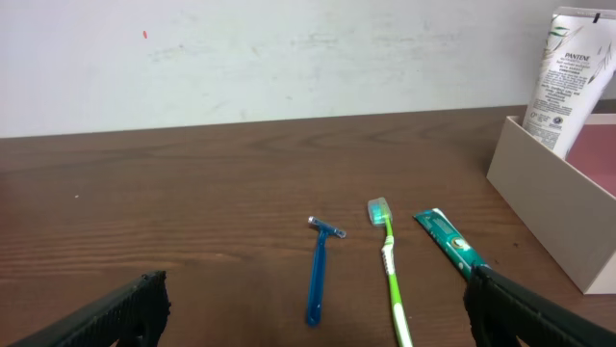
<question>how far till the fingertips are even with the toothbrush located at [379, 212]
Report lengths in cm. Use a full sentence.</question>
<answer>Depth-wise, along the approach, the toothbrush located at [379, 212] lies in front of the fingers by 23.3 centimeters.</answer>
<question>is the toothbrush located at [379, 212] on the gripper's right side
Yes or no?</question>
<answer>Yes.</answer>
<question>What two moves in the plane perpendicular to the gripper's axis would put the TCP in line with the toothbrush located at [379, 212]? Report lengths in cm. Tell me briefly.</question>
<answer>You'd move 8.0 centimeters right and 12.5 centimeters down.</answer>
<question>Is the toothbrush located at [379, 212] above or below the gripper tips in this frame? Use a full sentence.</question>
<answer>The toothbrush located at [379, 212] appears above the gripper tips in the frame.</answer>
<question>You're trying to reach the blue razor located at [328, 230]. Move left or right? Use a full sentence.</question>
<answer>With the gripper as reference, the blue razor located at [328, 230] sits to the right.</answer>
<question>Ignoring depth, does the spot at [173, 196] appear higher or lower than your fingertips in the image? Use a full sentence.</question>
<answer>The spot at [173, 196] is higher in the image.</answer>
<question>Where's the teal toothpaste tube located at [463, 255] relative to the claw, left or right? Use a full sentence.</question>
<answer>Compared with the jaws, the teal toothpaste tube located at [463, 255] is off to the right.</answer>
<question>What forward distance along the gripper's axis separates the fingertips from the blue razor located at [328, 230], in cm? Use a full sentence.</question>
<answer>Measured along the approach axis, the fingertips are short of the blue razor located at [328, 230] by 21.5 centimeters.</answer>
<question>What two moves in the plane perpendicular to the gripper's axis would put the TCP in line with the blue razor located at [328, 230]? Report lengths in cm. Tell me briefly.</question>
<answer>You'd move 2.1 centimeters right and 13.8 centimeters down.</answer>
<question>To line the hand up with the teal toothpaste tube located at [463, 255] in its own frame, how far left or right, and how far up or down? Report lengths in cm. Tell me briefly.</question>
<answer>Go 14.7 centimeters right and 12.8 centimeters down.</answer>
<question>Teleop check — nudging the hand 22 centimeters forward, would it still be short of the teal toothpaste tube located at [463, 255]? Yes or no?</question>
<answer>No.</answer>
